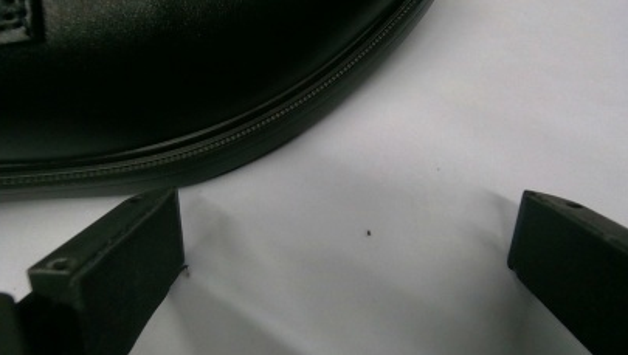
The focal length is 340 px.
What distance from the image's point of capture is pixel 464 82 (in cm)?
14.1

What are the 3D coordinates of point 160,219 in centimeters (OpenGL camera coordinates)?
(-3.6, -1.0, -7.9)

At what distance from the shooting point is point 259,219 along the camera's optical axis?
12.2cm

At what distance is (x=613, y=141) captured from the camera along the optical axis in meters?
0.130

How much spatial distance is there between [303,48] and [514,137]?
0.290 feet

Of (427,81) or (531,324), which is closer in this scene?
(531,324)

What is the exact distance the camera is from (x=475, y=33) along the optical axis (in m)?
0.149

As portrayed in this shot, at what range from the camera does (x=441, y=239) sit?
119 millimetres

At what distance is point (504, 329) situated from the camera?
0.109 meters

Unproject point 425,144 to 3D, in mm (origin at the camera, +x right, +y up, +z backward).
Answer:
(43, 13, -131)

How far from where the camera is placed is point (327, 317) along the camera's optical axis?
0.111 metres

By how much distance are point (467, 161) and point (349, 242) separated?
0.181 ft

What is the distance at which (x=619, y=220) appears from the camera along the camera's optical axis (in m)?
0.120

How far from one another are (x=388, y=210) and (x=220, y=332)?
0.071 metres

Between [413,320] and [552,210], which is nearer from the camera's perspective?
[552,210]

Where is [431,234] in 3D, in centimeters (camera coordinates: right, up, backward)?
(4.2, -2.0, -11.9)

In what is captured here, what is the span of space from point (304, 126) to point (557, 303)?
9.3 centimetres

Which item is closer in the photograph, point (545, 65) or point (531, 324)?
point (531, 324)

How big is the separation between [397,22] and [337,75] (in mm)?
32

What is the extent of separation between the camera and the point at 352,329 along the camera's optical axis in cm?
11.0

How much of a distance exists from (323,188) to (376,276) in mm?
36
